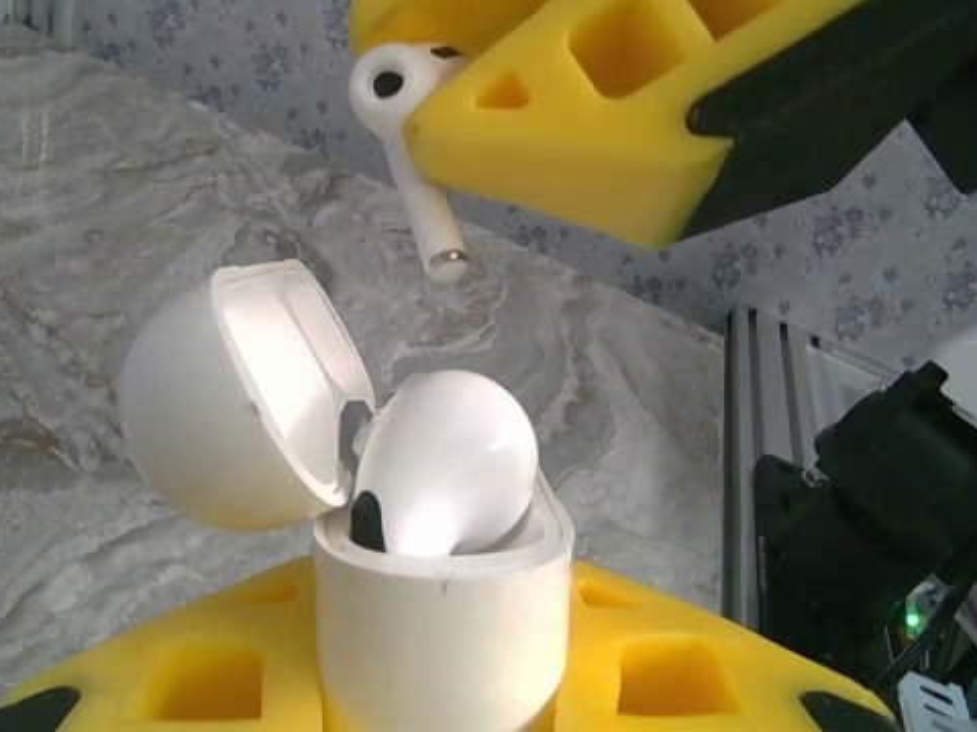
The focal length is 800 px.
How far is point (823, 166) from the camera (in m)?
0.105
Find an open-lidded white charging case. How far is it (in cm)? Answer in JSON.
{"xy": [443, 649], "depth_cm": 5.7}
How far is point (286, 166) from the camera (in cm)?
67.5
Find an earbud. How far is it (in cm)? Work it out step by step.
Location: (447, 461)
Edges: (360, 463), (537, 463)
Apparent size = 537 - 360 = 177 px
Actual size ≈ 1.5 cm
Depth = focal length × actual size / apparent size = 800 × 1.5 / 177 = 6.8 cm
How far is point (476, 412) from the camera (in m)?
0.067
